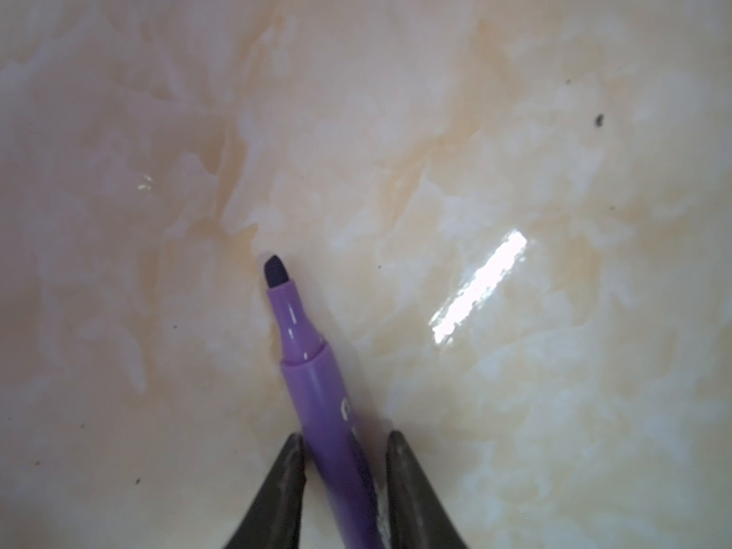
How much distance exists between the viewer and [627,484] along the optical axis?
103 mm

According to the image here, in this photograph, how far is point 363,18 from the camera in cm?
7.9

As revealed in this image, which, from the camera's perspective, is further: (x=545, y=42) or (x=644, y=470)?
(x=644, y=470)

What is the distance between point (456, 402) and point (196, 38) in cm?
12.1

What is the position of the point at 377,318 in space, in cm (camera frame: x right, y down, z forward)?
(0.3, 1.2, 9.1)

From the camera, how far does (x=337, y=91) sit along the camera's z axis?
0.267 ft

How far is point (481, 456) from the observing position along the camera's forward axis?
0.100m

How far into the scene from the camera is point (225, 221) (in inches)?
3.36

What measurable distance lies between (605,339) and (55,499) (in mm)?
184

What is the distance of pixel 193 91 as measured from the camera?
80 millimetres

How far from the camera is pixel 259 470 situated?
0.322 feet

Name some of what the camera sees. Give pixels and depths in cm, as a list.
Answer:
- purple pen [314, 380]: 8.3 cm

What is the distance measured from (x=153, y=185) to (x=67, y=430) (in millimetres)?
82

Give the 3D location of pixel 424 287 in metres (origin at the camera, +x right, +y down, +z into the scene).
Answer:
(0.016, 0.004, 0.091)

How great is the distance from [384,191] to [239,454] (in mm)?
90

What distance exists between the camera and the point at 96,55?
3.03 inches
